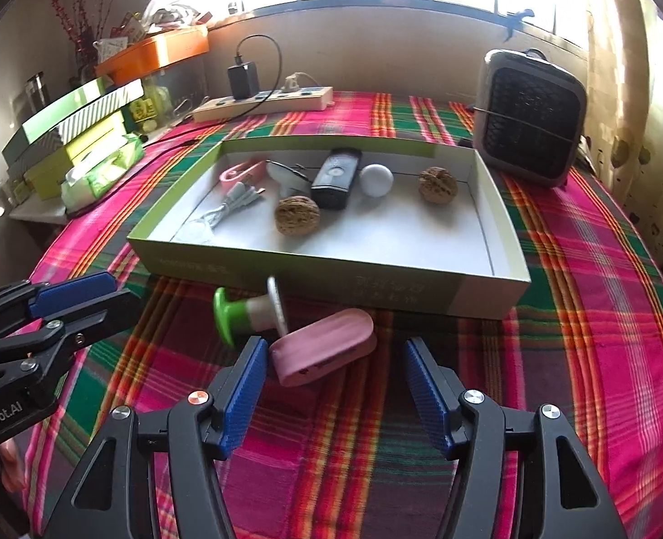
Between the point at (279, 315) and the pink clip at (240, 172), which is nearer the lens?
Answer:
The point at (279, 315)
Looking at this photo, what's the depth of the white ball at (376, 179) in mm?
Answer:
Around 198 millimetres
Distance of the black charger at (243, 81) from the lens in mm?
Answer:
Around 379 millimetres
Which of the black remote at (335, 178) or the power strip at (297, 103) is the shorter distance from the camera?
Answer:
The black remote
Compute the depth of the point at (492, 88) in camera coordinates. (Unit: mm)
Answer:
Around 188 millimetres
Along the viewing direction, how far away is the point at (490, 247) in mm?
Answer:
Around 165 millimetres
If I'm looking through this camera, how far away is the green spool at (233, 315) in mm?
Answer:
Around 123 millimetres
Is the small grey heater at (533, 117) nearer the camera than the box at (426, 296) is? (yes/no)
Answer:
No
